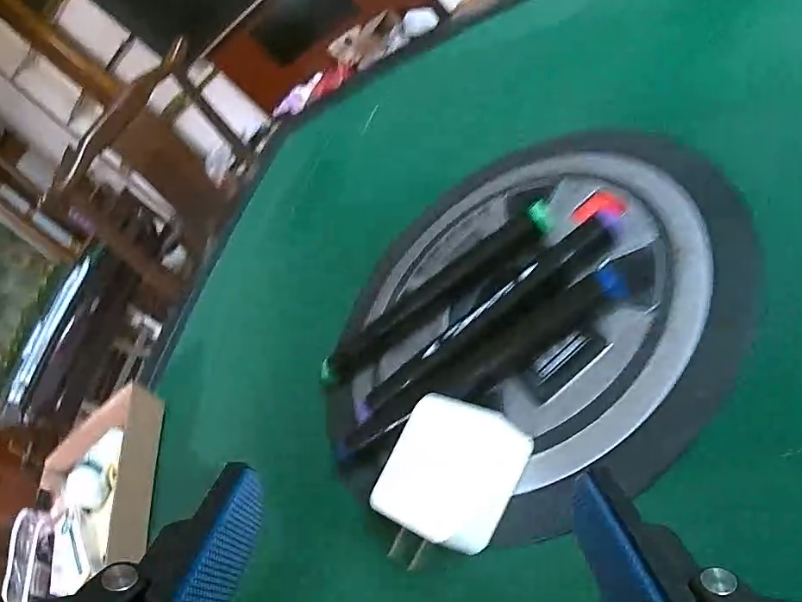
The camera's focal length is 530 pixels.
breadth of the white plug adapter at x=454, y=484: 4.5 cm
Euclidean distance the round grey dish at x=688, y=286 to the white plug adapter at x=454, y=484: 11.5 cm
